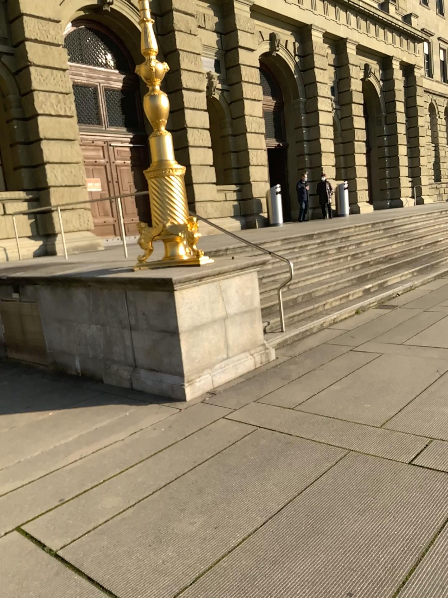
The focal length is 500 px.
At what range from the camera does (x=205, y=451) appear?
340 cm

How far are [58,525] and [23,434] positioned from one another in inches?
56.5

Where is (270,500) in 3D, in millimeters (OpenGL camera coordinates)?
(259, -1124, -2715)

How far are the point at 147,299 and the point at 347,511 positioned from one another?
2801 millimetres

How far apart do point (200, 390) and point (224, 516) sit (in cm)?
220

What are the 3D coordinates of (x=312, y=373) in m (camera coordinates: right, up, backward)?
(0.85, -0.77, -4.75)

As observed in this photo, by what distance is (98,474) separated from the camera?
3232 mm

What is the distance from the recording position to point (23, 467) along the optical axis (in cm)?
341

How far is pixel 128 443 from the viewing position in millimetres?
3648

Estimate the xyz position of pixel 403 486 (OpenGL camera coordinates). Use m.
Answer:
(0.97, -1.04, -2.70)

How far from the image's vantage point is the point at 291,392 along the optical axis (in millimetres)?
4348

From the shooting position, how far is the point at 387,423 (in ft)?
11.5

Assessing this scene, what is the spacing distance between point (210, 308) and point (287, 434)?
172 cm

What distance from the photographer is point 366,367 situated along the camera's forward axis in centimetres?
470

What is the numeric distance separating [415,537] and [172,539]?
1143mm

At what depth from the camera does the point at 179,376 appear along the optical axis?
4.62 metres

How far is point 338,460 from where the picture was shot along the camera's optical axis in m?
3.06
